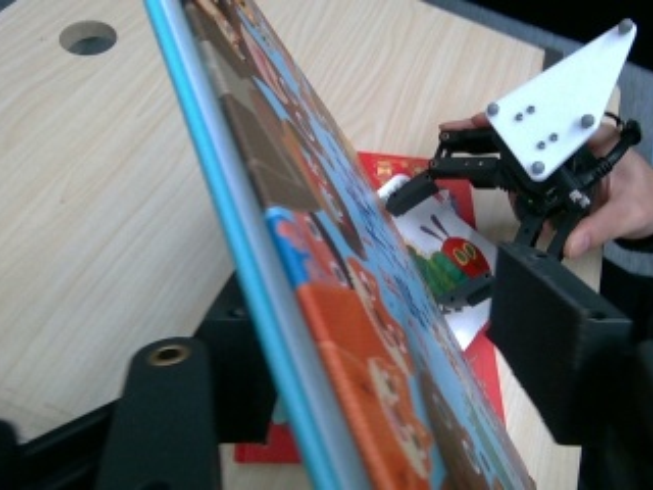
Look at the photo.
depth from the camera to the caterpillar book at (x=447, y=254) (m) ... 0.330
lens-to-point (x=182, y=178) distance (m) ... 0.367
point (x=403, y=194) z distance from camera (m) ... 0.321
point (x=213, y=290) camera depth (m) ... 0.323
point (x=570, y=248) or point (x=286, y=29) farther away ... point (x=286, y=29)
